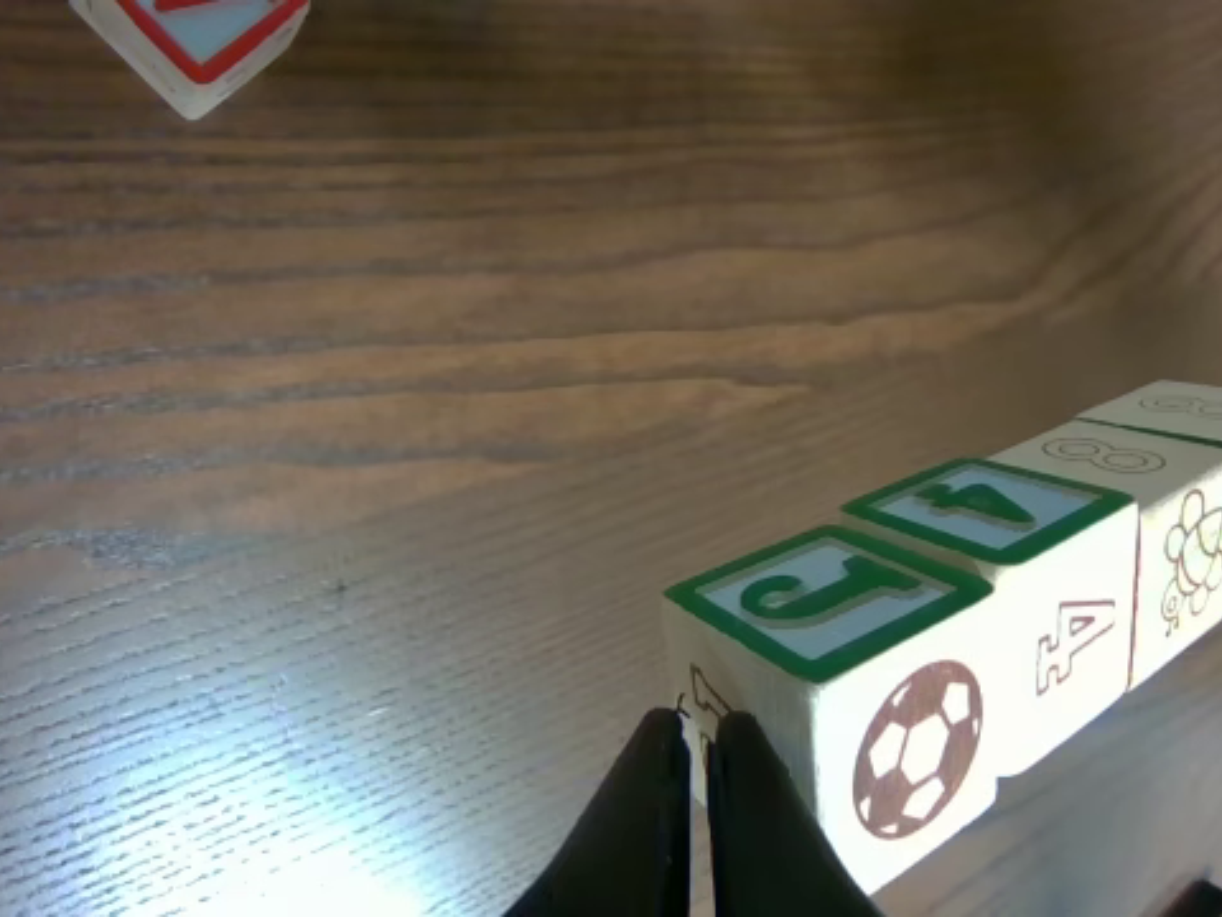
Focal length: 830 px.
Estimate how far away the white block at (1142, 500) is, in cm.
13.6
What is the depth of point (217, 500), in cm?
19.2
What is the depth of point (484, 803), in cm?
23.8
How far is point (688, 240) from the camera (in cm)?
25.7
